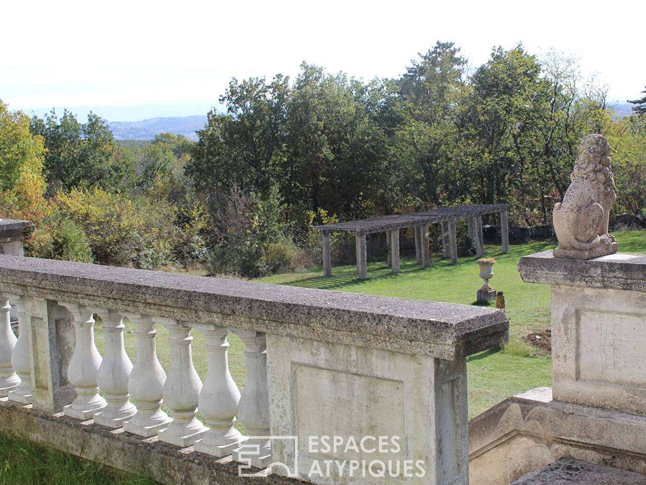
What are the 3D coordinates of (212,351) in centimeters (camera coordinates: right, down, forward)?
(-43, 42, 273)

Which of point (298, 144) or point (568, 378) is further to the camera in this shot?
point (298, 144)

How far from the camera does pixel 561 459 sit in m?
3.63

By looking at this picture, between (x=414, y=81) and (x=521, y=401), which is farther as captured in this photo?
(x=414, y=81)

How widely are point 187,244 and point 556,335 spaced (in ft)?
61.6

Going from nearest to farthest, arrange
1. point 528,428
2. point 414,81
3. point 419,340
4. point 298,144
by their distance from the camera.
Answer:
point 419,340 → point 528,428 → point 298,144 → point 414,81

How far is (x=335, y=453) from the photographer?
7.89ft

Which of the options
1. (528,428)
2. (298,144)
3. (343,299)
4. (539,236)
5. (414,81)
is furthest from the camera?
(414,81)

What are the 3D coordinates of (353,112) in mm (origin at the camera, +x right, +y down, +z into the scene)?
(1268, -5326, 28591)

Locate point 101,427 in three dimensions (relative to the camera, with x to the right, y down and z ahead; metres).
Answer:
(-0.98, 0.82, 3.11)

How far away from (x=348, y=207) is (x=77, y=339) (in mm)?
25938

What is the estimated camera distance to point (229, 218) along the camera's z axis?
22.3m

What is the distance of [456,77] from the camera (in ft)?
122

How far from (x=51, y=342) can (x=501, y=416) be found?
2418mm

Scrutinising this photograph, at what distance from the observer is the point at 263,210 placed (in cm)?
2214

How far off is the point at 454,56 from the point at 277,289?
4421 centimetres

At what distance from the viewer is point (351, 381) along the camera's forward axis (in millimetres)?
2309

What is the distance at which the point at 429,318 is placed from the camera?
6.82 feet

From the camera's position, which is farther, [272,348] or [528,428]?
[528,428]

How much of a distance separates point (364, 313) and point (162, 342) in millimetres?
8858

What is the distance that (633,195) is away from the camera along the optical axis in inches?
869

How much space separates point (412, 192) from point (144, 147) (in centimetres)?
4303

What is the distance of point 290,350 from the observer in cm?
245
